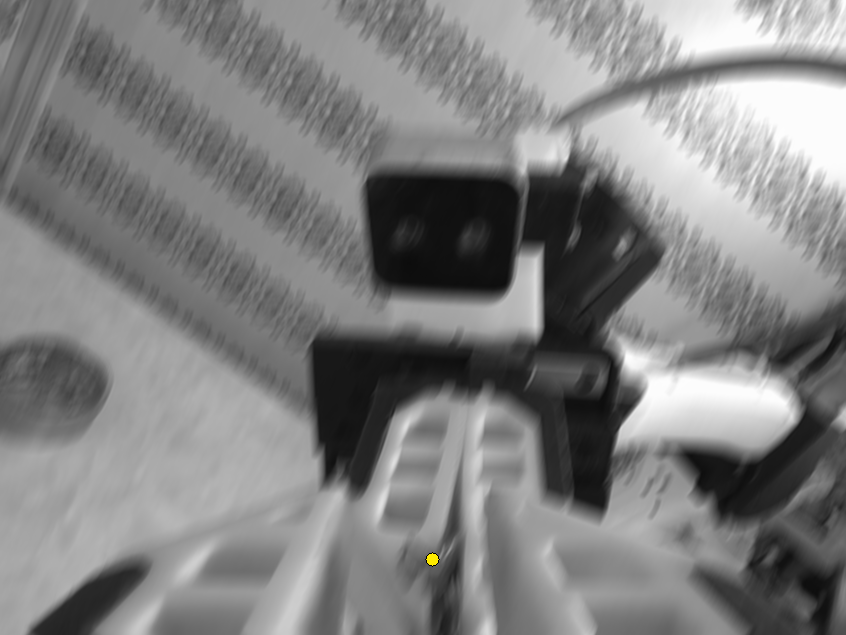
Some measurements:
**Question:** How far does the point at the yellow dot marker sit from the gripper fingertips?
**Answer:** approximately 0.018 meters

